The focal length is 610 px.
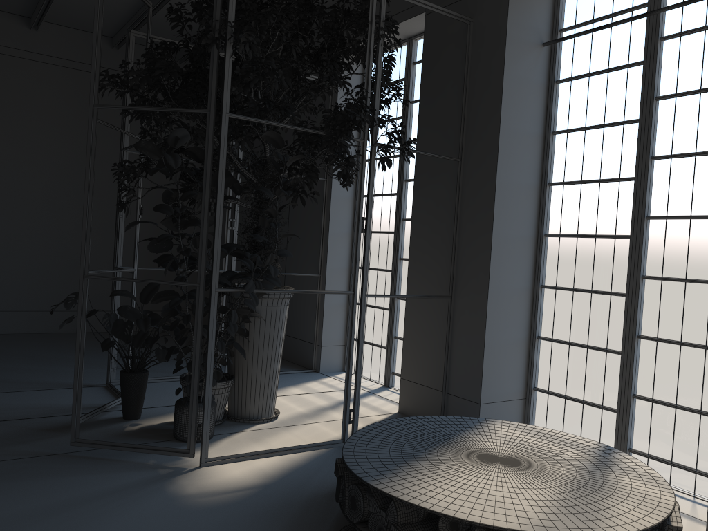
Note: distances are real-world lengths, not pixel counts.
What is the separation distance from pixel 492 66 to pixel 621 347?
7.71 feet

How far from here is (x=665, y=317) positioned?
420cm

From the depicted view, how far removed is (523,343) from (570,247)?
87 centimetres

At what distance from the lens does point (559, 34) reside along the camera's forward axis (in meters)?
4.99

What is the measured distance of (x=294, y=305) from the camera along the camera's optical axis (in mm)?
7713

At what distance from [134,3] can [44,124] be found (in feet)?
7.32

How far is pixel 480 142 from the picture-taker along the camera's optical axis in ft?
16.1

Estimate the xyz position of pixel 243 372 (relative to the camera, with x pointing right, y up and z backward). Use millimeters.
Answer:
(-896, -862, -4948)

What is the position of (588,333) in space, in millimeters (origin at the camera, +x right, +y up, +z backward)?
(1786, -520, -4679)

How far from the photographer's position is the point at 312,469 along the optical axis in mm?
3998

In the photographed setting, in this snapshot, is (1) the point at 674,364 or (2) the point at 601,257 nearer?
(1) the point at 674,364

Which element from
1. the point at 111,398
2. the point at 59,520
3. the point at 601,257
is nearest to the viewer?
the point at 59,520

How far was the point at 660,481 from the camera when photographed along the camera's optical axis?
313cm

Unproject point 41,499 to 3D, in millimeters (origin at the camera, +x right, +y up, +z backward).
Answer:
(-1678, -1255, -3289)

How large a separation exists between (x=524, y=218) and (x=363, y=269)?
1.43 metres

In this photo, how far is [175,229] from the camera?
187 inches

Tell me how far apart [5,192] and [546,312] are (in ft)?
23.7

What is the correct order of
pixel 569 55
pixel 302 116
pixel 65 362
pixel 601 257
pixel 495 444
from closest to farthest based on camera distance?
pixel 495 444 → pixel 601 257 → pixel 569 55 → pixel 65 362 → pixel 302 116

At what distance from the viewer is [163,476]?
3717 mm

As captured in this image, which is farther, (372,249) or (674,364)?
(372,249)

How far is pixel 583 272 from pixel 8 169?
7.50 m

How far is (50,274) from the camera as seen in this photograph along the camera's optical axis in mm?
8673

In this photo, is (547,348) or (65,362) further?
(65,362)
